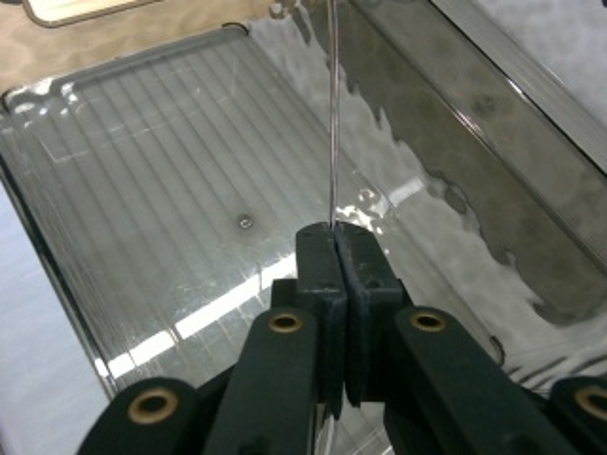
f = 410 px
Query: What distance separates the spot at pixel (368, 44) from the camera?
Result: approx. 18.4 centimeters
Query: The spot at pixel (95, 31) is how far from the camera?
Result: approx. 21.5 centimeters
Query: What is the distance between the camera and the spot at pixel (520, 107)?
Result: approx. 17.6 centimeters
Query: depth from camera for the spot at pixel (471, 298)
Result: approx. 20.7 centimeters
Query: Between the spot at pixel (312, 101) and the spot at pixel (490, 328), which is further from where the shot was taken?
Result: the spot at pixel (312, 101)
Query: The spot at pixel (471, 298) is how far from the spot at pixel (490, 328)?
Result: approx. 1.7 centimeters
